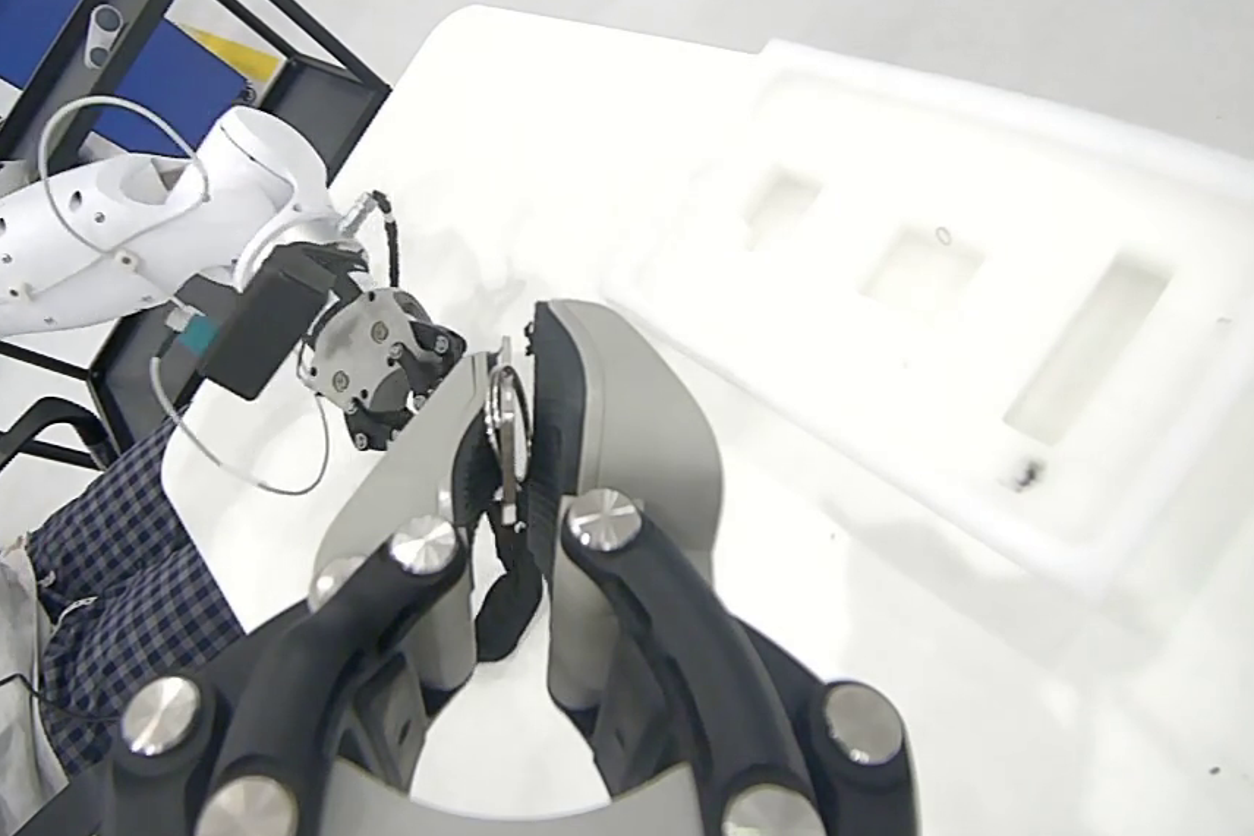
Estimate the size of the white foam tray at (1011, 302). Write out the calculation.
Actual size ≈ 30.2 cm
Edge pixels: (745, 104), (1228, 409)
Apparent size = √((1228 − 745)² + (409 − 104)²) = 571 px
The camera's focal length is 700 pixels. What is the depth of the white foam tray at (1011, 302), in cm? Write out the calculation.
Depth = focal length × actual size / apparent size = 700 × 30.2 / 571 = 37.0 cm
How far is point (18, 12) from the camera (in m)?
1.723
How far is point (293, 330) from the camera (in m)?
0.319
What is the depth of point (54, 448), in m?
1.069
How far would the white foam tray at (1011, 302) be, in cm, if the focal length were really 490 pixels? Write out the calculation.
Depth = focal length × actual size / apparent size = 490 × 30.2 / 571 = 25.9 cm
